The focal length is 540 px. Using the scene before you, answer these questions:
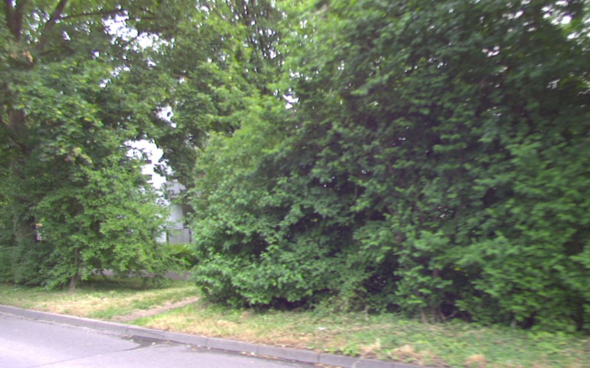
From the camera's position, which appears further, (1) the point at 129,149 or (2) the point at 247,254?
(1) the point at 129,149

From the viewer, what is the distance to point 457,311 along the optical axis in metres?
7.65

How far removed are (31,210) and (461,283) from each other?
41.5ft

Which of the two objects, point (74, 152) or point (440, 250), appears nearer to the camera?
point (440, 250)

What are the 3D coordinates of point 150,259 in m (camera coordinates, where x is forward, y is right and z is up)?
(12.35, -3.26, -1.69)

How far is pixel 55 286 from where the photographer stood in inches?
527

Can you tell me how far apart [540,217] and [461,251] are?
111cm

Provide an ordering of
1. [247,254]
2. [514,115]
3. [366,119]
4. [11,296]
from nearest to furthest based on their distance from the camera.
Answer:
[514,115]
[366,119]
[247,254]
[11,296]

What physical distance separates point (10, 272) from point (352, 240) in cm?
1062

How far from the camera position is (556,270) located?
593 cm

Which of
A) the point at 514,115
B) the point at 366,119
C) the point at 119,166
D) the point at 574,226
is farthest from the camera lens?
the point at 119,166

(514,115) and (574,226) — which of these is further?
(514,115)

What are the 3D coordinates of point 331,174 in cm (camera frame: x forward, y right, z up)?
(802, 56, 14)

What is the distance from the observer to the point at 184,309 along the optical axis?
11109mm

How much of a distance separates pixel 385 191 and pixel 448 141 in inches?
46.7

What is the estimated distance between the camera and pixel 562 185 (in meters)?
5.64

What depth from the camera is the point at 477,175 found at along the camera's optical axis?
6.63 m

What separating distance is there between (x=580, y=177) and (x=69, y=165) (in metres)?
10.6

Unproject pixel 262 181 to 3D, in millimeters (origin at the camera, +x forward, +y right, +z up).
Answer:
(9047, -521, 37)

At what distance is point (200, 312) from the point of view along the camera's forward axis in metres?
9.78

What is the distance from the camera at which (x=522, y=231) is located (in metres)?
6.61

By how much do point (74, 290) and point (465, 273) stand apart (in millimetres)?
10129

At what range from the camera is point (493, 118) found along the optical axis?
20.8 feet
